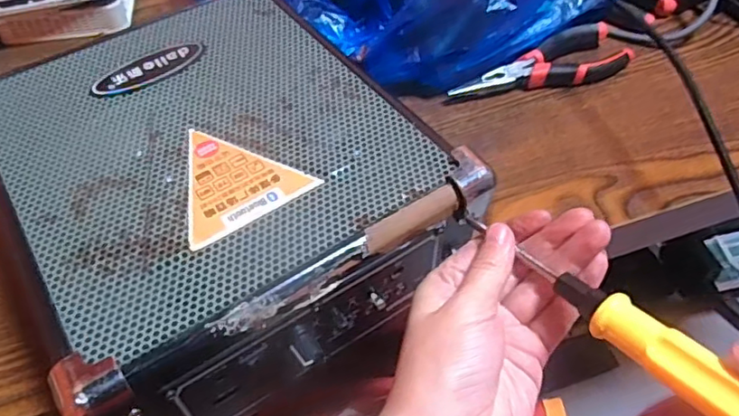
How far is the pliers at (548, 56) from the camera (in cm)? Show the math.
Opposite edges: (446, 101), (633, 53)
Real size across the line of sight: about 16.2 cm
Size in pixels = sqrt((633 - 446)^2 + (101 - 53)^2) = 193 px
Focal length: about 590 px
Distance from the camera = focal length * real size / size in pixels = 590 * 16.2 / 193 = 49.5 cm
